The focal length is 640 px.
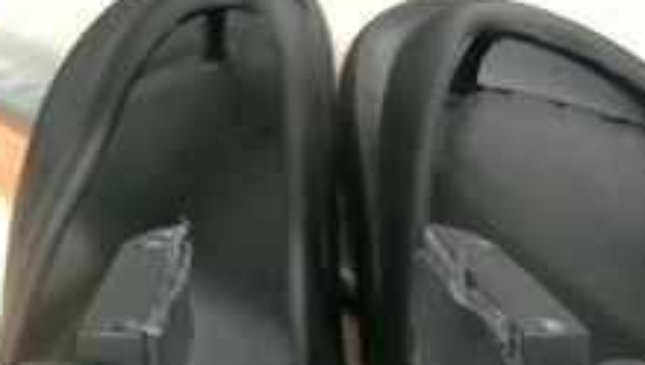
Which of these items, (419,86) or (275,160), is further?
(275,160)

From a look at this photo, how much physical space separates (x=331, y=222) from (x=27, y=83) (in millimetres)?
186

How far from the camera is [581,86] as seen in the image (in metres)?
0.233

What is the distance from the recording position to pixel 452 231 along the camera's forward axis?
108 mm

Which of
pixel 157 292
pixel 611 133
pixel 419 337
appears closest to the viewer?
pixel 157 292

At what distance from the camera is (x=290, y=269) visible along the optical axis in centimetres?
16.2

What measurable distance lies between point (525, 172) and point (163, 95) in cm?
12.8

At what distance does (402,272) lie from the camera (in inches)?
6.10

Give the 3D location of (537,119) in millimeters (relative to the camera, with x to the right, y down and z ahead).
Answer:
(74, -21, 235)

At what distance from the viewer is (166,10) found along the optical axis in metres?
0.203

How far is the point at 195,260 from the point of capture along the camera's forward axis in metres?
0.187

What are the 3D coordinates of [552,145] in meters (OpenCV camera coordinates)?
(0.076, -0.012, 0.227)

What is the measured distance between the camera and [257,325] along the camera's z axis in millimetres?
172

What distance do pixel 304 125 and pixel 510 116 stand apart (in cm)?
9.2

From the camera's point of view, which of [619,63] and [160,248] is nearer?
[160,248]

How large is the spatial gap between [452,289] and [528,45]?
0.524 feet

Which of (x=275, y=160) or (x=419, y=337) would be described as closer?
(x=419, y=337)

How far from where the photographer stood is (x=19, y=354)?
169 millimetres

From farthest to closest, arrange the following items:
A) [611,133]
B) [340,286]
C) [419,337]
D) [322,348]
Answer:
1. [611,133]
2. [340,286]
3. [322,348]
4. [419,337]

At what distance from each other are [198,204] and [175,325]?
0.121 metres

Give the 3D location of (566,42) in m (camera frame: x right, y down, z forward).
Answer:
(0.073, -0.041, 0.206)

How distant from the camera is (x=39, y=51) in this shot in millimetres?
303

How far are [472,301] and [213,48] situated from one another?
0.607 feet
